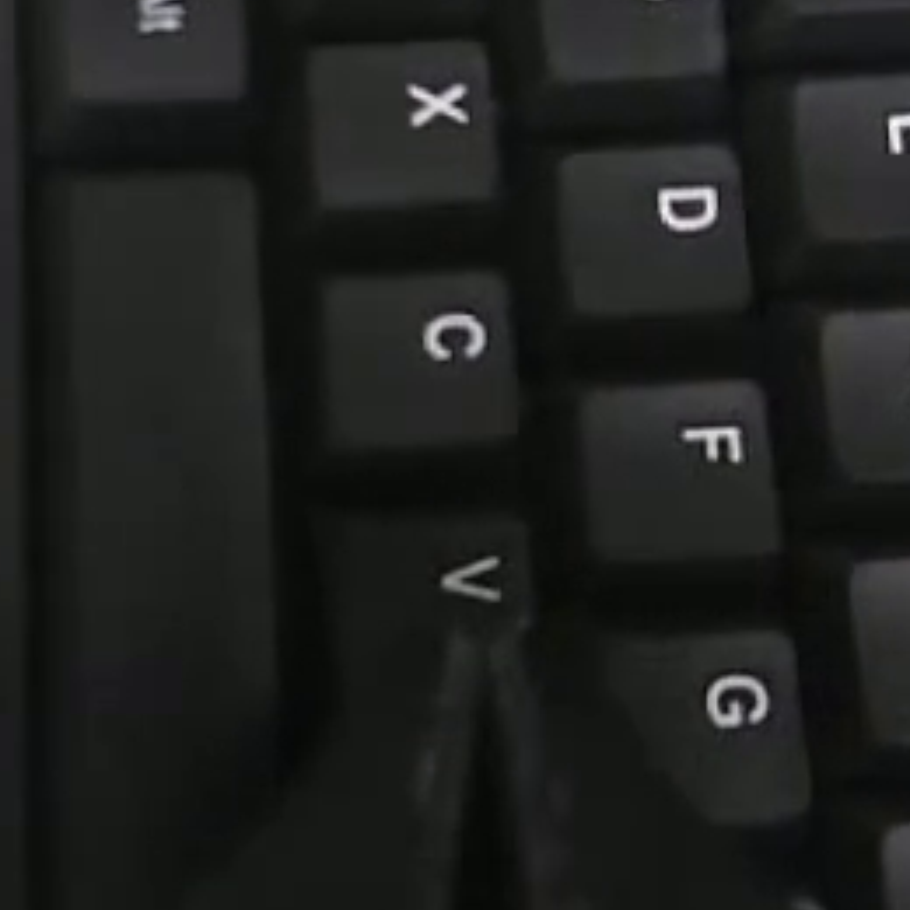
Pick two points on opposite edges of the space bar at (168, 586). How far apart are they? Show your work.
Actual size ~ 1.8 cm
Opposite edges: (40, 588), (275, 586)
Apparent size = sqrt((275 - 40)**2 + (588 - 586)**2) = 235 px
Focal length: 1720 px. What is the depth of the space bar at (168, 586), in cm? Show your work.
Depth = focal length * actual size / apparent size = 1720 * 1.8 / 235 = 13.2 cm
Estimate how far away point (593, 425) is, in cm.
12.9
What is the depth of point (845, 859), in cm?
12.4
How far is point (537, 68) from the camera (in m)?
0.136
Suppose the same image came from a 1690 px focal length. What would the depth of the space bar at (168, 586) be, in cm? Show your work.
Depth = focal length * actual size / apparent size = 1690 * 1.8 / 235 = 12.9 cm
